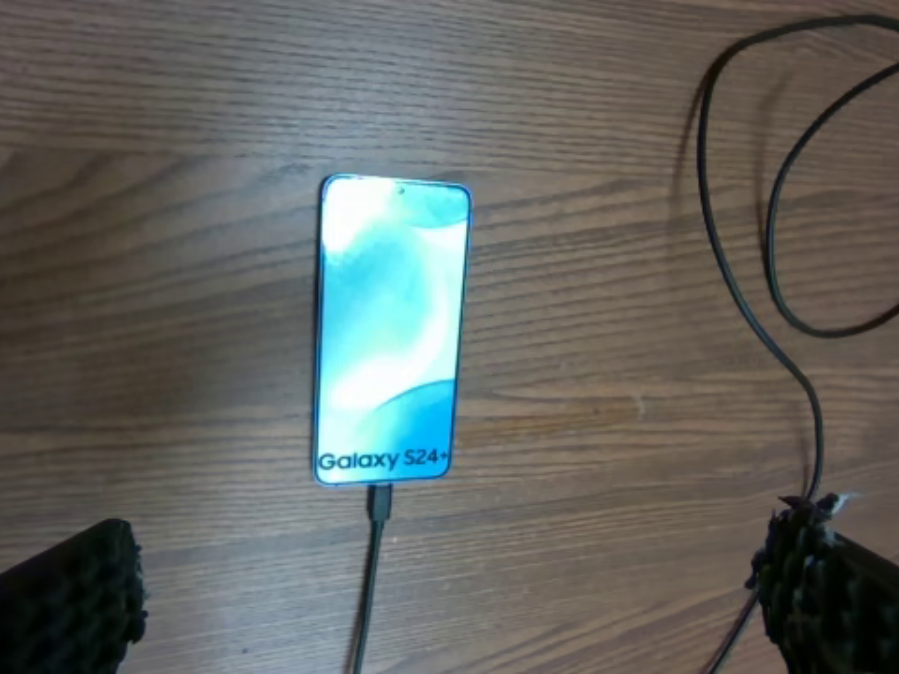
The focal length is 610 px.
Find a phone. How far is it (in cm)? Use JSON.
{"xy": [392, 221], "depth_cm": 29.8}
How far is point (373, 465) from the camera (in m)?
0.323
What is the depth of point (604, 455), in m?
0.380
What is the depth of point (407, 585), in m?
0.355
